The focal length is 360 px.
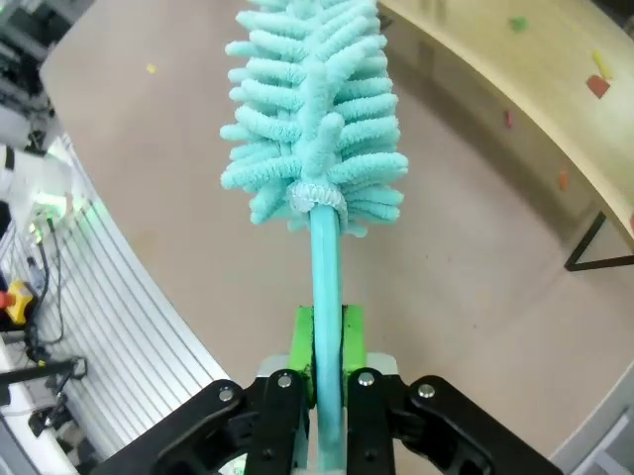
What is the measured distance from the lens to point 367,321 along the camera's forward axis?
398 mm

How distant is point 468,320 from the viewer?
1.229 ft

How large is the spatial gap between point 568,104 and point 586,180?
0.066 m

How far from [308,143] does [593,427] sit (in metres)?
1.675

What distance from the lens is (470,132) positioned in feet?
1.295

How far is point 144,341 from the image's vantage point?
0.605 m

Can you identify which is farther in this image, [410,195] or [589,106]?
[410,195]

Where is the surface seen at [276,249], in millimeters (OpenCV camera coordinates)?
(-49, 7, 428)

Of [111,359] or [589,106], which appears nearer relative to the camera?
[589,106]

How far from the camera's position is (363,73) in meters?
0.127

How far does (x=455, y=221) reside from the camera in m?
0.389

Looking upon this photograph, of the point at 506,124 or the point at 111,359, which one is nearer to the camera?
the point at 506,124

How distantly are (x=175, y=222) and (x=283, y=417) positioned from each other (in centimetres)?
42.4

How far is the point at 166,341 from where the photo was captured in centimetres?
59.5

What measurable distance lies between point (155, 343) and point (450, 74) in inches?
25.79

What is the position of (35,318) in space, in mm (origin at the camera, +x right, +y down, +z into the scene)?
(-690, 181, 664)

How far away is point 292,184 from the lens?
0.411ft
